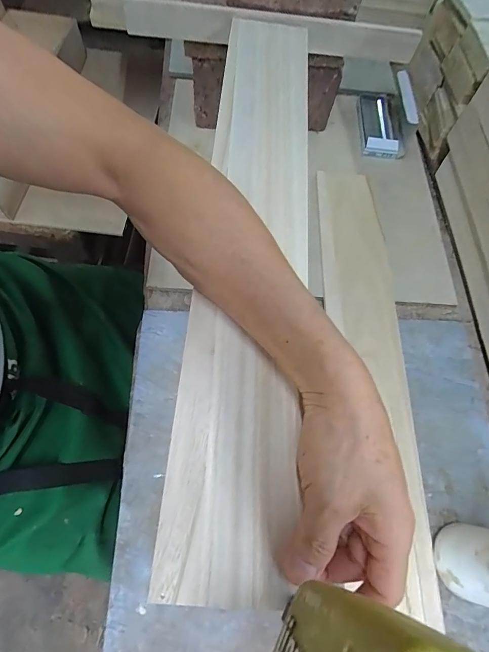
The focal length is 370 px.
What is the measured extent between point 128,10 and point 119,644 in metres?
0.654

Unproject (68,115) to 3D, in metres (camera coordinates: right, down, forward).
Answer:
(-0.105, -0.126, 0.221)

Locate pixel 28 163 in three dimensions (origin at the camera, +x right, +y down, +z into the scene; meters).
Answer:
(-0.128, -0.097, 0.220)

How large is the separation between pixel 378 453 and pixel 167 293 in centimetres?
33.2

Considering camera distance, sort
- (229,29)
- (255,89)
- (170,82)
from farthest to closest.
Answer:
1. (170,82)
2. (229,29)
3. (255,89)

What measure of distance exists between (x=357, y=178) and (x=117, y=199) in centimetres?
39.8

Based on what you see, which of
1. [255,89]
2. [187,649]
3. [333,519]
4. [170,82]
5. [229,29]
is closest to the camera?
[333,519]

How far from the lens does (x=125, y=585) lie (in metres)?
0.327

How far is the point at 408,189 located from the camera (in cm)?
55.5

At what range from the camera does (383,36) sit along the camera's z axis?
45.4 cm

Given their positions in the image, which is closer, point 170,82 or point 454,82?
point 454,82

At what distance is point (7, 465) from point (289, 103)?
1.564 ft

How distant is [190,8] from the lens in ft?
1.390

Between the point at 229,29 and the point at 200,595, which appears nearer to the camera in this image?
the point at 200,595

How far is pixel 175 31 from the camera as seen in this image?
451mm

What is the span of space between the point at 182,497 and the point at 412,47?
1.871 feet

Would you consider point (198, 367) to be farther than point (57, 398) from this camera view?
No

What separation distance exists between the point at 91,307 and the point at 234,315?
33.5 cm

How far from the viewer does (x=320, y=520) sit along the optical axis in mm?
194

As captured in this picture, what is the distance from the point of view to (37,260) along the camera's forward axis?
496 mm

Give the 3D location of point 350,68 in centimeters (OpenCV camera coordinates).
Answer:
(16.6, -40.5, 58.3)

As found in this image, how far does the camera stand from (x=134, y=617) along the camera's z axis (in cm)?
32.0

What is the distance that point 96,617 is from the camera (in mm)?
829
